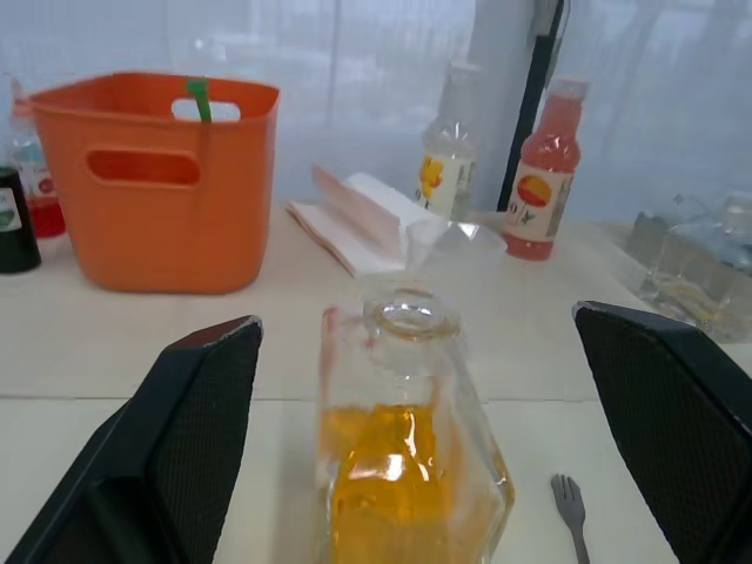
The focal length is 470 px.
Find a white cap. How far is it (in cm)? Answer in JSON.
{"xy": [572, 88], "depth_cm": 47.7}
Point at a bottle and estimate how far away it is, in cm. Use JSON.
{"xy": [549, 159], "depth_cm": 49.4}
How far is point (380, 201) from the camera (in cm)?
54.8
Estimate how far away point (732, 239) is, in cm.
40.5
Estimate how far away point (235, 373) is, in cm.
8.4
